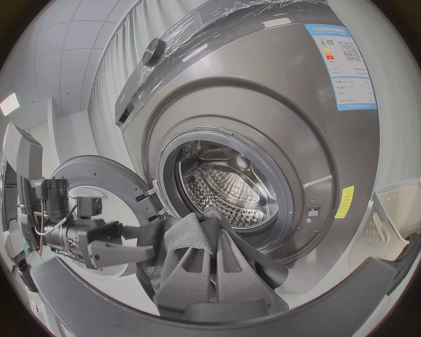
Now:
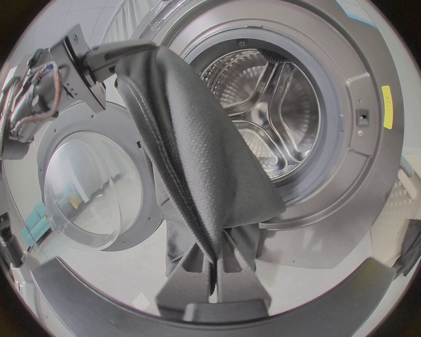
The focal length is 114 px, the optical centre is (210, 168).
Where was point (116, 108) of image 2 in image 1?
[117, 168]
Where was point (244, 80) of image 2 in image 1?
hidden
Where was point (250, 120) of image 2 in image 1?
[234, 166]
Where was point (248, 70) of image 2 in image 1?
hidden
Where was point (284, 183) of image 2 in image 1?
[253, 234]
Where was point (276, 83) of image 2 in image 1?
hidden
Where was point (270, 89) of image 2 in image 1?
hidden
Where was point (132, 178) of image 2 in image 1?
[133, 223]
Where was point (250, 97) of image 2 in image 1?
hidden
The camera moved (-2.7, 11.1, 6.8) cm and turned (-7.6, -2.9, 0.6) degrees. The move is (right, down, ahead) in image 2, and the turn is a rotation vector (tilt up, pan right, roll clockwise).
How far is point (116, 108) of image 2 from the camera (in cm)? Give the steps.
Match in image 1: (117, 168)
Lens distortion: too large to triangulate
Depth by eye: about 20.4 cm
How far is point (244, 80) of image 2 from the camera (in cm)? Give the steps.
Match in image 1: hidden, so can't triangulate
Depth by eye: about 36.3 cm
